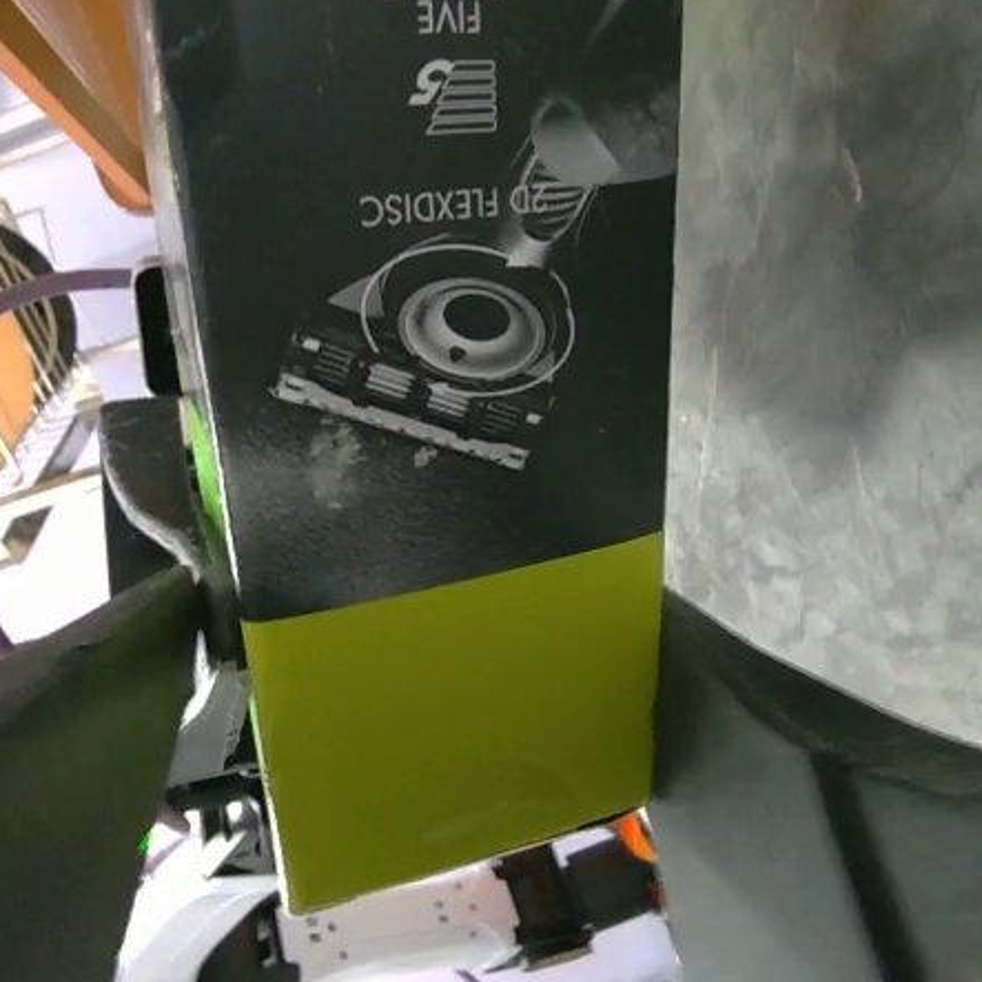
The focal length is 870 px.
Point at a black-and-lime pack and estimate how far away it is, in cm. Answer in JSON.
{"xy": [411, 162], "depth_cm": 8.5}
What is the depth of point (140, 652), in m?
0.120
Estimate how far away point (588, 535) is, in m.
0.105
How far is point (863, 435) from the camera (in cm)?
17.3
